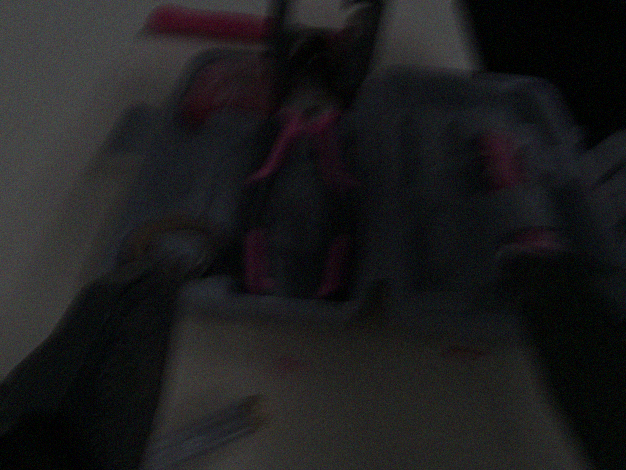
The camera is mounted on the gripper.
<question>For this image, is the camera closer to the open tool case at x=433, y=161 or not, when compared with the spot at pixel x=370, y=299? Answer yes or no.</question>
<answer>no</answer>
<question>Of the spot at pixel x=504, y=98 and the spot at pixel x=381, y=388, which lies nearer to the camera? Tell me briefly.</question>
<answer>Going with the spot at pixel x=381, y=388.</answer>
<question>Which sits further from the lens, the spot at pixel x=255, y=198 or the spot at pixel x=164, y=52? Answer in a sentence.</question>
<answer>I think the spot at pixel x=164, y=52.</answer>
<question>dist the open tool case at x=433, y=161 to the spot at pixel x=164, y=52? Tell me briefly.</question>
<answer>approx 23.0 centimetres</answer>
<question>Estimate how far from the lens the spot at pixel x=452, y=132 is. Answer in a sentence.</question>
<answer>I'd estimate 29.3 centimetres.</answer>
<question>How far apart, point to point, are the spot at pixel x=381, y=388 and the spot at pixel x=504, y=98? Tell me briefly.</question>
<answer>Somewhere around 22.2 centimetres.</answer>
